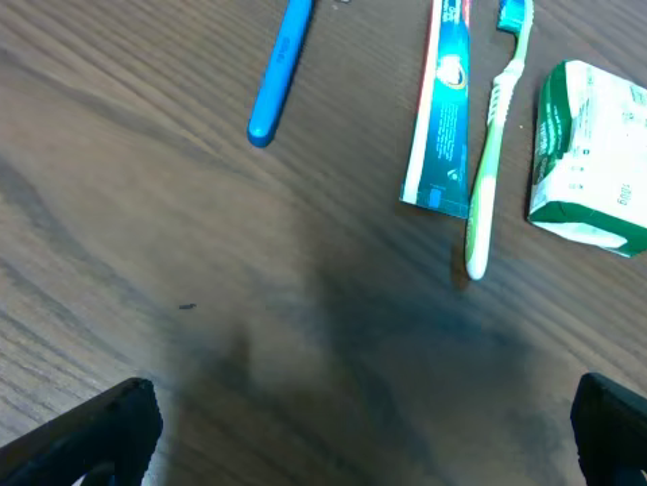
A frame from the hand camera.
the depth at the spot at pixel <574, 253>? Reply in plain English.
Estimated at 20.1 centimetres.
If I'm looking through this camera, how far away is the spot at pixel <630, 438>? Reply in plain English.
7.2 centimetres or so.
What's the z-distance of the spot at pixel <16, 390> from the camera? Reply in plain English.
It's about 15.5 centimetres away.
